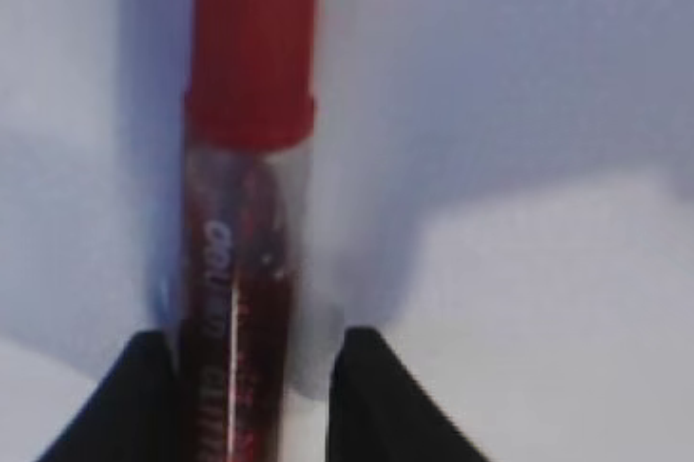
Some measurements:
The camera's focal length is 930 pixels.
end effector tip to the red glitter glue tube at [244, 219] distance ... 2.7 cm
